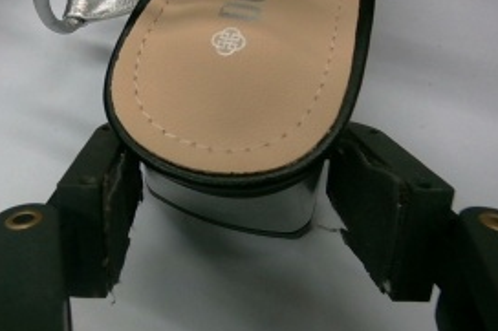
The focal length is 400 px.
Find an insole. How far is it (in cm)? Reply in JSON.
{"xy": [231, 68], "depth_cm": 8.0}
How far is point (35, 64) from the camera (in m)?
0.152
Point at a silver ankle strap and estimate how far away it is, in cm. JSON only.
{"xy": [92, 8], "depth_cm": 13.9}
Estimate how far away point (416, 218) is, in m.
0.066
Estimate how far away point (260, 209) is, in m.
0.082
